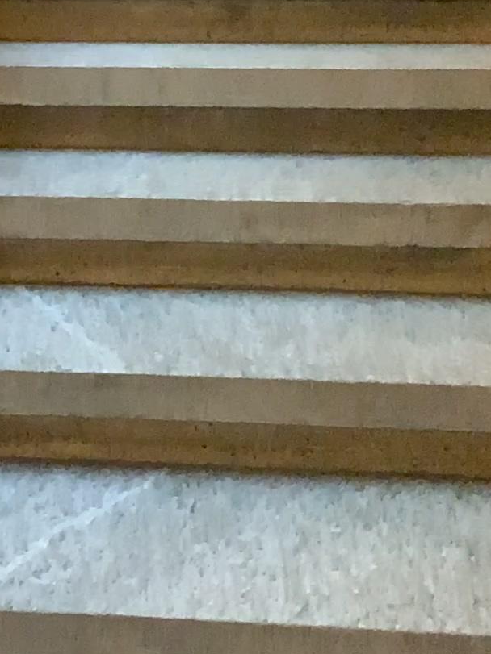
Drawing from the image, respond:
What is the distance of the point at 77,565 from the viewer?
1493 mm

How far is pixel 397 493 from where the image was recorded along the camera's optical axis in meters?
1.69

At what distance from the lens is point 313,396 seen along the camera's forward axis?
1673 mm

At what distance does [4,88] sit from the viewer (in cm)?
217

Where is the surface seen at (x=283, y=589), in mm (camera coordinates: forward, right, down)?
(1450, 40, 288)

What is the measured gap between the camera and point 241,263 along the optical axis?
6.51 ft

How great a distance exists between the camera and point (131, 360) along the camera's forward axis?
1694 millimetres

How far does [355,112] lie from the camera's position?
2185 mm

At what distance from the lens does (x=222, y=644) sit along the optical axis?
143 centimetres

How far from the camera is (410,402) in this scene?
167cm
